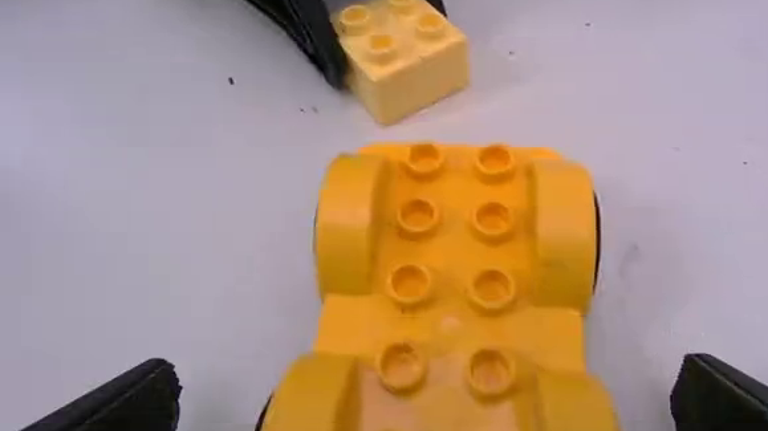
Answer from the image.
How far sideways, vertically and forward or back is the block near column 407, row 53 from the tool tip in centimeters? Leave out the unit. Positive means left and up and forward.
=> 0.6, 4.4, 8.4
